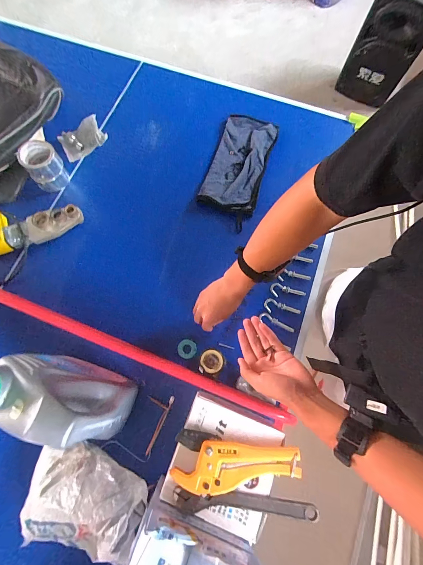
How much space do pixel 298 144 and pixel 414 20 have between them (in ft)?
3.682

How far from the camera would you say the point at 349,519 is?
3.896 feet

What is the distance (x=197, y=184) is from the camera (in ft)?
2.780

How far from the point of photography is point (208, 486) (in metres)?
0.446

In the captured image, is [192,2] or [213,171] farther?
[192,2]

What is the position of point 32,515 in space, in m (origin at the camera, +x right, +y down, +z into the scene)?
(-0.312, 0.405, 0.481)

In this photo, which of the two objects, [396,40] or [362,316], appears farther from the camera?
[396,40]

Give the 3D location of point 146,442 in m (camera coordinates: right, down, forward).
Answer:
(-0.139, 0.343, 0.592)

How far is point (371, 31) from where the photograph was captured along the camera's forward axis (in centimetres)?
130.0

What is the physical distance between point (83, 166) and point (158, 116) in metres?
0.272

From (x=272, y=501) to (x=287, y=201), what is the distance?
49.1 centimetres

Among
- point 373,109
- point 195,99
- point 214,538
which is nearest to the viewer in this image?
point 214,538

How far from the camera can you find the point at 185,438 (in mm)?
481

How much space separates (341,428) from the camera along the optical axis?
1.238 ft

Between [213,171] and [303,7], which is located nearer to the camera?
[213,171]

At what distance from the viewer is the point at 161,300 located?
82.7cm

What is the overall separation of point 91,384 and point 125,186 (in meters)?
0.599

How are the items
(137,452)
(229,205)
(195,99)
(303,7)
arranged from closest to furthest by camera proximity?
(137,452), (229,205), (195,99), (303,7)

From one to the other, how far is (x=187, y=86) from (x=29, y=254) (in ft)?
2.300

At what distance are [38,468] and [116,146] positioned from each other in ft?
2.701

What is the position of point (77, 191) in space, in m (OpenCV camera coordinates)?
(-0.388, -0.262, 0.798)

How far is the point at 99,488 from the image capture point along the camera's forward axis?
0.463 m

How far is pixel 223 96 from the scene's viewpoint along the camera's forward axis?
0.861 meters
